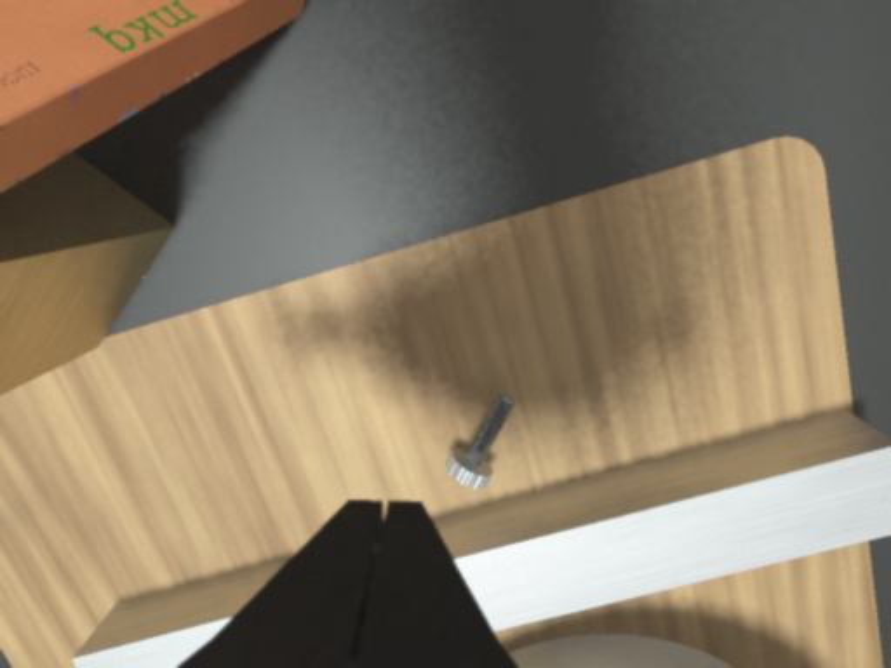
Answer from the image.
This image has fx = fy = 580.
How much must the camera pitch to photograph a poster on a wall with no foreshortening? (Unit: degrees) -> About 74°.
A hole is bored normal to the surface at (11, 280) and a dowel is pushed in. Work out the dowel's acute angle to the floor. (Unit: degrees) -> About 0°.
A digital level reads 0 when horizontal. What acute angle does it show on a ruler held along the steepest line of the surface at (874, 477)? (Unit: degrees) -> About 0°.
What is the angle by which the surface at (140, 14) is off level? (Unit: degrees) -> About 53°.
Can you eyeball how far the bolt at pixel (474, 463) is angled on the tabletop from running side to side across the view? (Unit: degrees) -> About 65°.
